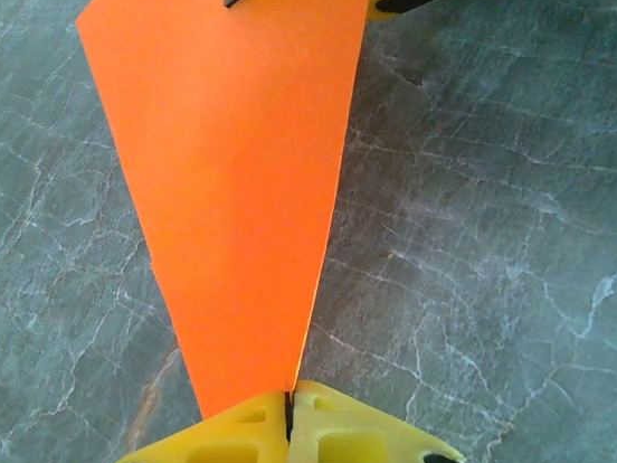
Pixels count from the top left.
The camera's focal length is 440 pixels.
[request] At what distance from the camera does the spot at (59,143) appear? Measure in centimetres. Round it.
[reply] It's 17 cm away.
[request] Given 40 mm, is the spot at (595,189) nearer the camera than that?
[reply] Nope.
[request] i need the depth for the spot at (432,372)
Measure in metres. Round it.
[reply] The spot at (432,372) sits about 0.10 m away.
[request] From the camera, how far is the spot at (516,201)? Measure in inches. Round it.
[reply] The camera is 4 in from the spot at (516,201).
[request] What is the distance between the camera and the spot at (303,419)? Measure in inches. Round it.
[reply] It's about 3 in away.
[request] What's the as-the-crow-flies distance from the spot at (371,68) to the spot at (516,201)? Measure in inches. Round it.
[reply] Straight line: 2 in.
